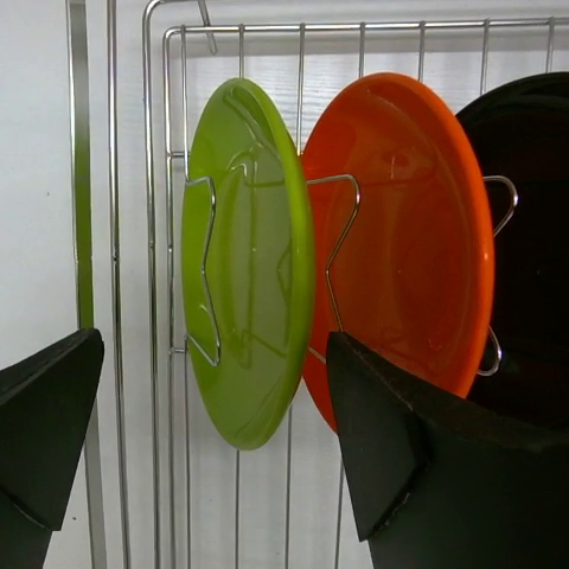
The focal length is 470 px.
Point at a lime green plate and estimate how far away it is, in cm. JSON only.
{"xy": [245, 208], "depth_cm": 17.0}
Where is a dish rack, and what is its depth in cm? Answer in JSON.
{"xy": [293, 526], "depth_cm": 30.3}
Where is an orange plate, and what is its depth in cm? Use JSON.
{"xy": [411, 269], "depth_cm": 16.4}
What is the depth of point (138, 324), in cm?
29.0
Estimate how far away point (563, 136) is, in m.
0.166
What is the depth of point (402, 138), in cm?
16.1
